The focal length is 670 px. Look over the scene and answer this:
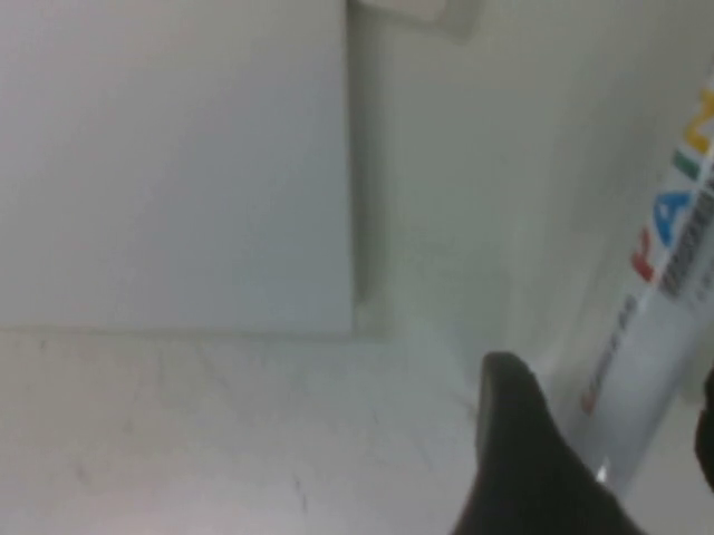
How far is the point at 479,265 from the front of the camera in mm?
138

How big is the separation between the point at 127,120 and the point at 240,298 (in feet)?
0.138

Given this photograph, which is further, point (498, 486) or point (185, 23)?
point (185, 23)

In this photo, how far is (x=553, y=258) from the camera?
136 mm

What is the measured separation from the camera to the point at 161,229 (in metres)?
0.140

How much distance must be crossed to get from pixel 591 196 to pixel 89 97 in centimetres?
10.0

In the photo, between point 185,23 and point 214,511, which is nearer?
point 185,23

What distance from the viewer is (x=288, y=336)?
0.477 feet

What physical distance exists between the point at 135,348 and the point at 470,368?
0.241 ft

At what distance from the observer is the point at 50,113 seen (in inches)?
5.32

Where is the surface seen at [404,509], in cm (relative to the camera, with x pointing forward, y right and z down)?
(15.6, 1.3, 5.4)

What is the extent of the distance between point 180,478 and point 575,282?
100mm

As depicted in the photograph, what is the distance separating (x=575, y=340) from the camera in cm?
14.0

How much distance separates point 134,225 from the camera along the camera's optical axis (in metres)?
0.140

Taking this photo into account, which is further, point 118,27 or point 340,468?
point 340,468

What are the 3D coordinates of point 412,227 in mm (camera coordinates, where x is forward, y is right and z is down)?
(137, 13, -10)

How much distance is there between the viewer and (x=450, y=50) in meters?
0.127
